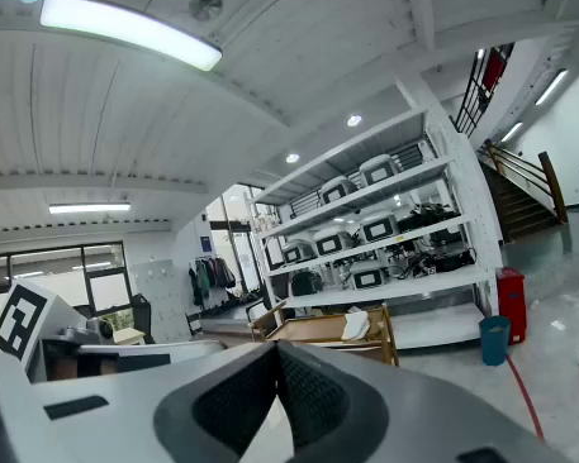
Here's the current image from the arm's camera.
Does the surface at (298, 289) or the surface at (248, 157) sit farther from the camera?

the surface at (248, 157)

Is the separation between the surface at (294, 296) and the camera under 0.9 meters?

no

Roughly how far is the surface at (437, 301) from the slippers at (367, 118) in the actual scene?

not in the image

